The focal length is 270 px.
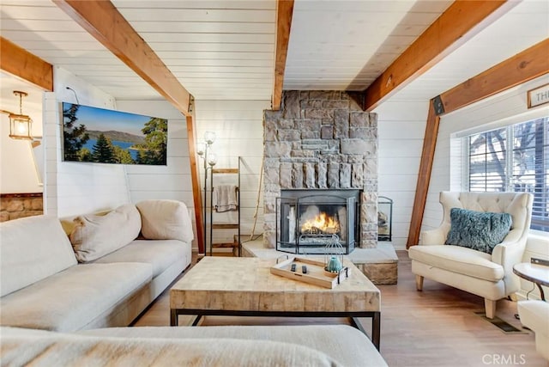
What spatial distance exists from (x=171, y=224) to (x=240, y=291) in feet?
5.90

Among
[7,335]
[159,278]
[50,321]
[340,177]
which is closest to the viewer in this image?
[7,335]

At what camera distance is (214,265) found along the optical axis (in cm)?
223

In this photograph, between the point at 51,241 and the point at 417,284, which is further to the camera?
the point at 417,284

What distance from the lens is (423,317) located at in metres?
2.26

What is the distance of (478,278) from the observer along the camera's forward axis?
2.31 meters

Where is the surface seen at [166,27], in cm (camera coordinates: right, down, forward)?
(-84, -121, 207)

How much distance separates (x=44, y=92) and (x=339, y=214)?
12.1ft

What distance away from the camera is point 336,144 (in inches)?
138

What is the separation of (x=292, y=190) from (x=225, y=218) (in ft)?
3.70

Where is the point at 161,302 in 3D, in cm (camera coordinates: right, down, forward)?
(-107, 113, 251)

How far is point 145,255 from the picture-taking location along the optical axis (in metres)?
2.51

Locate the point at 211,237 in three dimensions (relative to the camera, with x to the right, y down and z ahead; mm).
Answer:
(-884, 757, 3723)

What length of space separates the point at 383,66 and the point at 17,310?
3.42 metres

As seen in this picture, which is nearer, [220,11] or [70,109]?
[220,11]

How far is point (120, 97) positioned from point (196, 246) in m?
2.43

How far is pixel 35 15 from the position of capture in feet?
6.40

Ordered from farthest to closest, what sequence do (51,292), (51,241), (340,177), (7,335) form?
1. (340,177)
2. (51,241)
3. (51,292)
4. (7,335)

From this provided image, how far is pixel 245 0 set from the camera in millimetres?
1781

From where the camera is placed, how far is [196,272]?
203cm

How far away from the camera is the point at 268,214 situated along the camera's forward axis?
3479 millimetres

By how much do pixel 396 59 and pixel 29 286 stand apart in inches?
137

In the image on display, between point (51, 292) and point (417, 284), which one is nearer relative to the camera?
point (51, 292)
